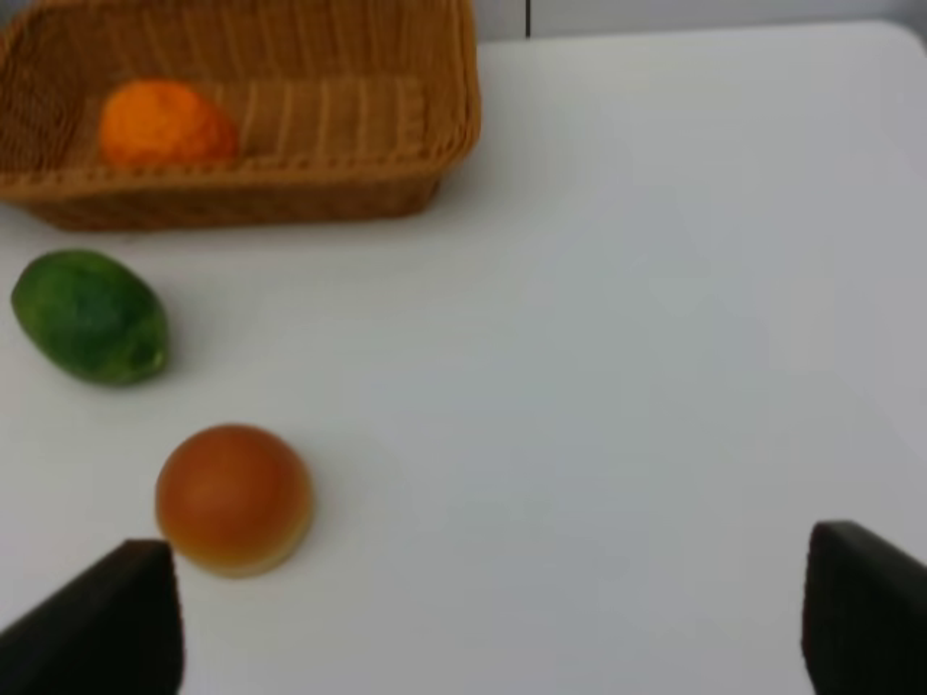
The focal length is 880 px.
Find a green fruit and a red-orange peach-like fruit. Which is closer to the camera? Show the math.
Green fruit: pixel (91, 317), depth ≈ 42.3 cm
Red-orange peach-like fruit: pixel (233, 497), depth ≈ 36.5 cm
Comparison: 36.5 < 42.3
Closer: red-orange peach-like fruit
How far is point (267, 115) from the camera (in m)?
0.604
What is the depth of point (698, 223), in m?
0.523
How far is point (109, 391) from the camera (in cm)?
45.9
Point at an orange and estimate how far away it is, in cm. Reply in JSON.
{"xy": [164, 125], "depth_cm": 47.2}
